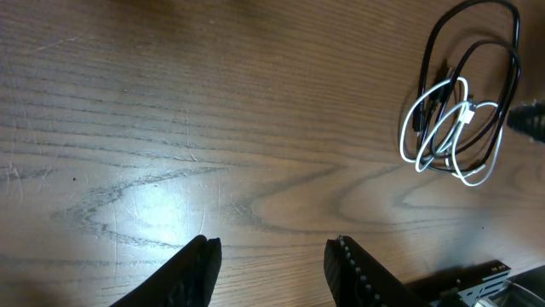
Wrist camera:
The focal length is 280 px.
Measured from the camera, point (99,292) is 0.206 metres away.
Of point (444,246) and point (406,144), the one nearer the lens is point (406,144).
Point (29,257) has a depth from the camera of 0.176 metres.
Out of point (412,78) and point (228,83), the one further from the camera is point (412,78).
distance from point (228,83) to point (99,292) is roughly 0.182 metres
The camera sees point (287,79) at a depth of 0.204 metres.
